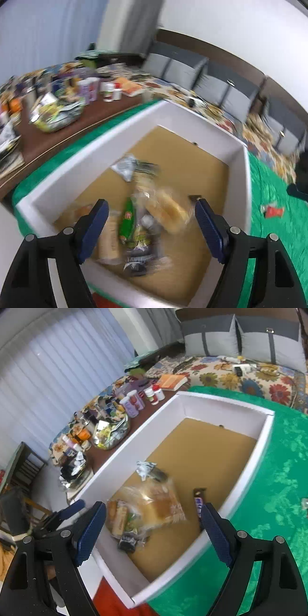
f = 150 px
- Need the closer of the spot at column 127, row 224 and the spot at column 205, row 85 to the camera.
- The spot at column 127, row 224
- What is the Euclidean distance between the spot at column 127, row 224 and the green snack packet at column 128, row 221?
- 0.8 centimeters
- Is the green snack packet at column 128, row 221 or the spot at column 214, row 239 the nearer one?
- The spot at column 214, row 239
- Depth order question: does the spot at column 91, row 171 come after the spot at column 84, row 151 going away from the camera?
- Yes
